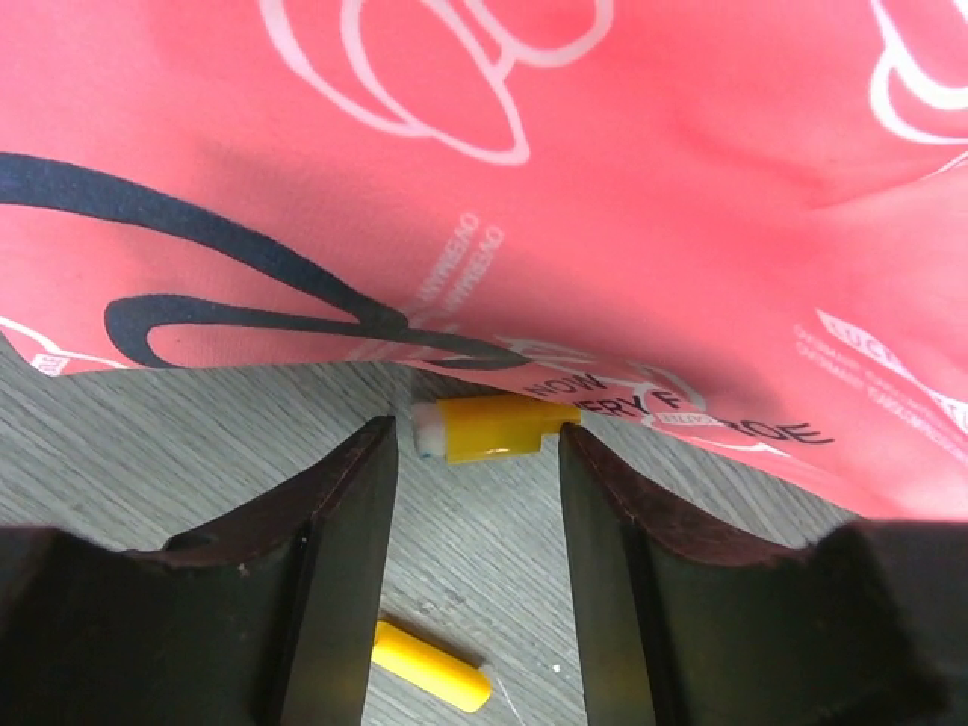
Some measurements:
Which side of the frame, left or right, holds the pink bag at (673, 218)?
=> right
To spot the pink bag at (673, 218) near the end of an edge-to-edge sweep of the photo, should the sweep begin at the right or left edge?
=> left
